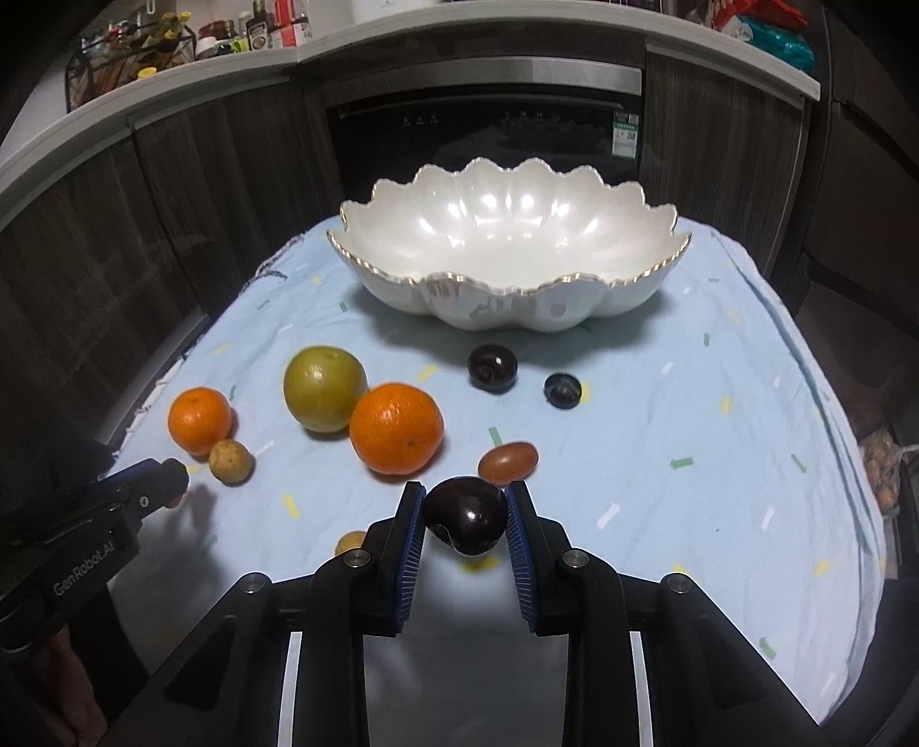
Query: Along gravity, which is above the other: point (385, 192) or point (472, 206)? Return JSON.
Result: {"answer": "point (385, 192)"}
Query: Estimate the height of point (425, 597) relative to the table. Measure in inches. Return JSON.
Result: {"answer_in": 0.0}
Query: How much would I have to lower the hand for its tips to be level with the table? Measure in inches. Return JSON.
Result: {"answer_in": 1.1}
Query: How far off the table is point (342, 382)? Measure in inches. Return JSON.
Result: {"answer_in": 1.2}
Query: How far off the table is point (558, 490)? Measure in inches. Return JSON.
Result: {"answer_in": 0.0}
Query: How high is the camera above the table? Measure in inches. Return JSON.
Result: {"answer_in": 5.9}
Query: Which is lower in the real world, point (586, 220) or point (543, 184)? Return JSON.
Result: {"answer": "point (586, 220)"}
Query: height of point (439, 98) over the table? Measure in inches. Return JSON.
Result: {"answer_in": 5.7}
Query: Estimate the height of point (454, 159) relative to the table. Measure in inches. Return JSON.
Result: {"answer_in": 0.8}
